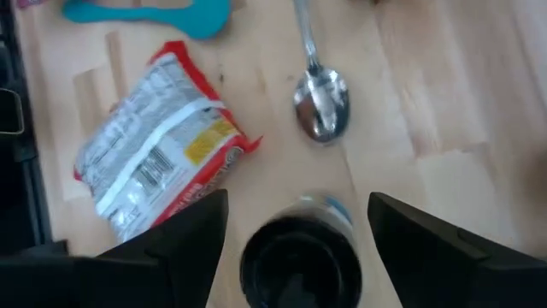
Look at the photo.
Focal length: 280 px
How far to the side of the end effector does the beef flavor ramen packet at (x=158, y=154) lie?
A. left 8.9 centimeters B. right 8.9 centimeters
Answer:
A. left 8.9 centimeters
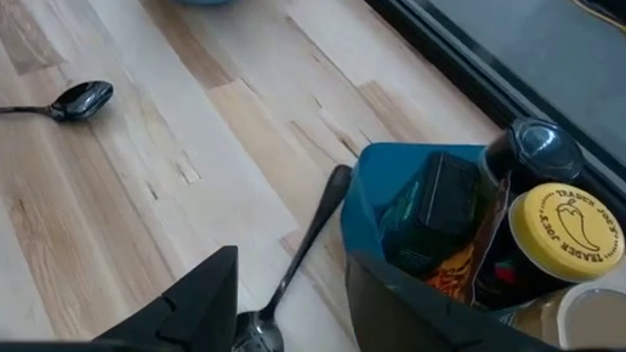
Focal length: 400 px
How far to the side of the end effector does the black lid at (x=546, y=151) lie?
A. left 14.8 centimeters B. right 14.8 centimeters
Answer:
B. right 14.8 centimeters
